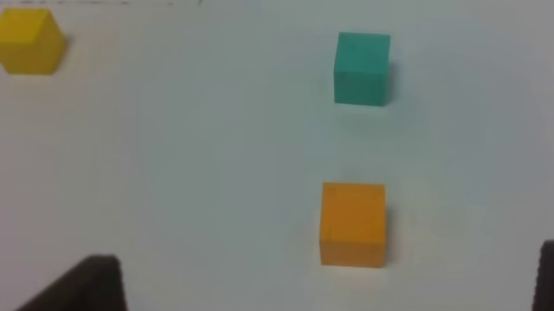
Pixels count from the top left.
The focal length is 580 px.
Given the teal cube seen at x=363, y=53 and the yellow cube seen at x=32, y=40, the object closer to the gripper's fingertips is the teal cube.
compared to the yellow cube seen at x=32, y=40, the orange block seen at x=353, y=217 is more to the right in this shot.
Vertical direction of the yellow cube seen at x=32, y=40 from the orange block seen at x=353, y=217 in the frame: up
